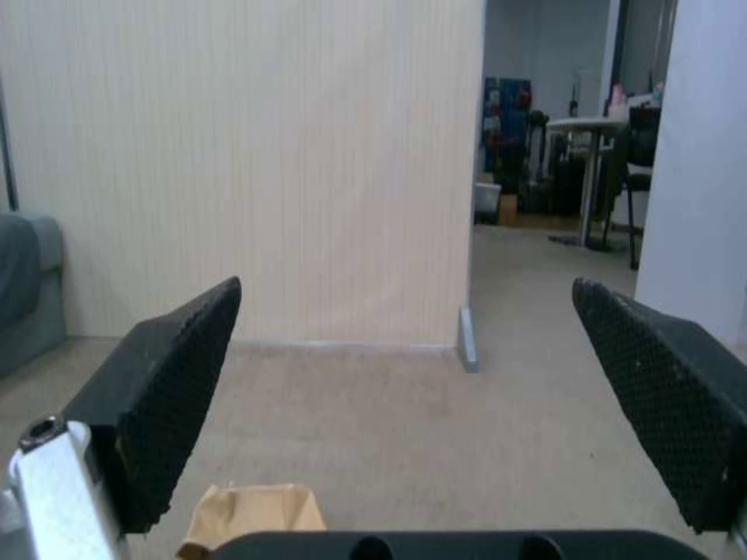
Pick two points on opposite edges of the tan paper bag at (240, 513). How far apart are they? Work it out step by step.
Real size ~ 16.3 cm
Opposite edges: (189, 526), (313, 496)
Apparent size = sqrt((313 - 189)**2 + (526 - 496)**2) = 128 px
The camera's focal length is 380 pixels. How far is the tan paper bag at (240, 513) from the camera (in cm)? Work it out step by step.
Distance = focal length * real size / apparent size = 380 * 16.3 / 128 = 48.4 cm
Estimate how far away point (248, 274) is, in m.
1.159
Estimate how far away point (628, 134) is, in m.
2.334
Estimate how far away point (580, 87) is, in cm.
520.4
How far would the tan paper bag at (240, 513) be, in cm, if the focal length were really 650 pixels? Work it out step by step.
Distance = focal length * real size / apparent size = 650 * 16.3 / 128 = 82.8 cm
